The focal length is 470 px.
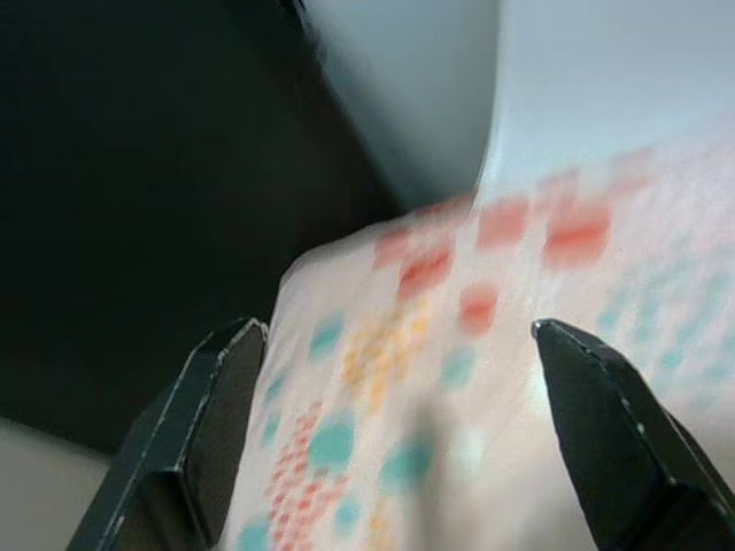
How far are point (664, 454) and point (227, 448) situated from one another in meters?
0.07

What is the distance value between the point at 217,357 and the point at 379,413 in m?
0.17

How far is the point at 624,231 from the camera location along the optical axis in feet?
0.70

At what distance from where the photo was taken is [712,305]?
16.7 centimetres

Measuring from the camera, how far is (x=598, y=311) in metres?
0.19

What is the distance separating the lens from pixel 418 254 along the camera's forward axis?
0.32 meters

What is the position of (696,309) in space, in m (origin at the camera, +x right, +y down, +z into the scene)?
(0.119, 0.013, 0.169)

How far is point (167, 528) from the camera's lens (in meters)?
0.07

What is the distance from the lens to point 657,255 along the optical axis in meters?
0.19

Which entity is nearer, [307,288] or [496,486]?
[496,486]

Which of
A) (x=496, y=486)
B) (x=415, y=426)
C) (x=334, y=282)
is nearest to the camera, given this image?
(x=496, y=486)

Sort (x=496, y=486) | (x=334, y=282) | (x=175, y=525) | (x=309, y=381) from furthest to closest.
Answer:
(x=334, y=282)
(x=309, y=381)
(x=496, y=486)
(x=175, y=525)

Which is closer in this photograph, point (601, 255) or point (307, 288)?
point (601, 255)

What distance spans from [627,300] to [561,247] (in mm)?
51

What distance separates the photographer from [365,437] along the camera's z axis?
0.23 meters

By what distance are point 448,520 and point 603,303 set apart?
0.11 meters

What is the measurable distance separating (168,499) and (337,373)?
22.2 cm

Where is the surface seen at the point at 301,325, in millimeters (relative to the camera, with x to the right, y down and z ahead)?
(-52, 39, 355)

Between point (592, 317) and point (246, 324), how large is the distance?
147 mm

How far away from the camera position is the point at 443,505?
0.600ft

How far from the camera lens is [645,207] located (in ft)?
0.71

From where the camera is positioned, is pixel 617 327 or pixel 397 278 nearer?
pixel 617 327

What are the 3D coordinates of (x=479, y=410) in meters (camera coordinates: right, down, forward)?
(0.047, 0.058, 0.199)
